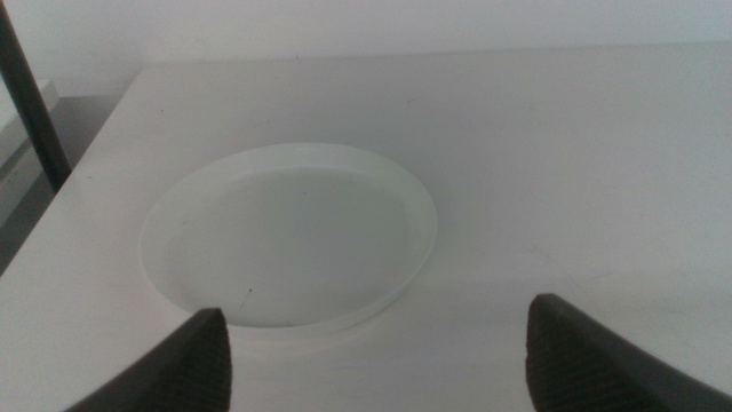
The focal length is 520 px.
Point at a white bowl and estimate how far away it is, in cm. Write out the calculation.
Pixel: (292, 234)
Opposite edges: (146, 220), (432, 250)
Size in the image = √((432 − 146)² + (250 − 220)²) = 288 px
Actual size ≈ 18.5 cm
Distance = focal length × actual size ÷ size in the image = 520 × 18.5 ÷ 288 = 33.4 cm
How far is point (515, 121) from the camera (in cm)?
47.4
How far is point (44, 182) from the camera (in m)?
0.43
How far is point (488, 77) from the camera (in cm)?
55.8
